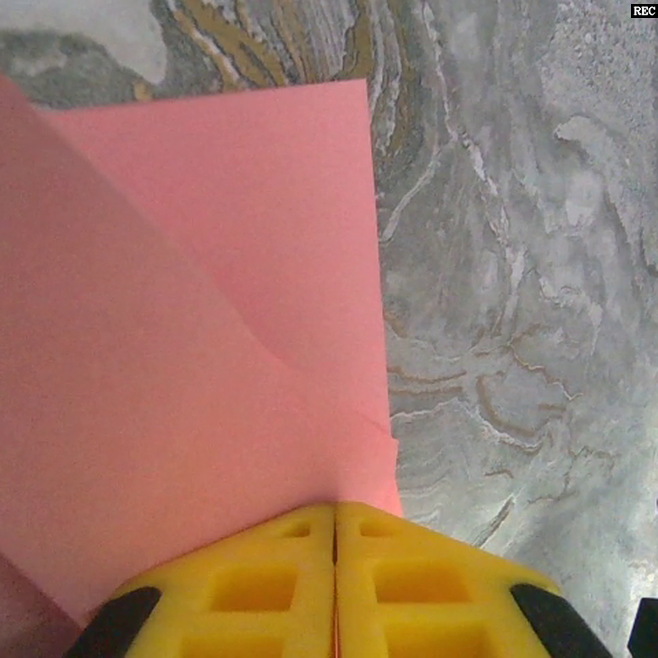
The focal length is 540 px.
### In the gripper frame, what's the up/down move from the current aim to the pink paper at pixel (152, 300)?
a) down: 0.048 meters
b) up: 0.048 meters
b

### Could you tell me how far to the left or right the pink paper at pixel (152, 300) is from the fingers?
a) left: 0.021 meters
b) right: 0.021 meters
a

